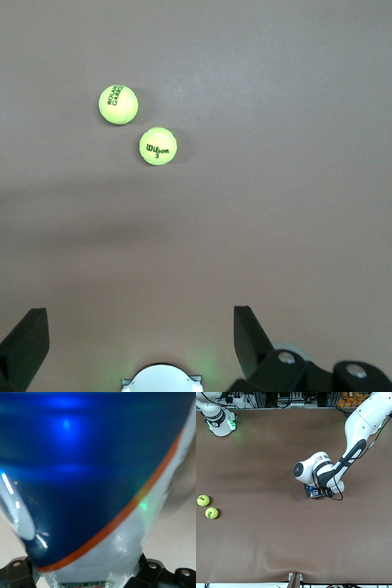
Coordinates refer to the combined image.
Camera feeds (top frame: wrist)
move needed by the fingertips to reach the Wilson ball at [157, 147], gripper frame 0.8 centimeters right, 10.1 centimeters up, 39.9 centimeters forward
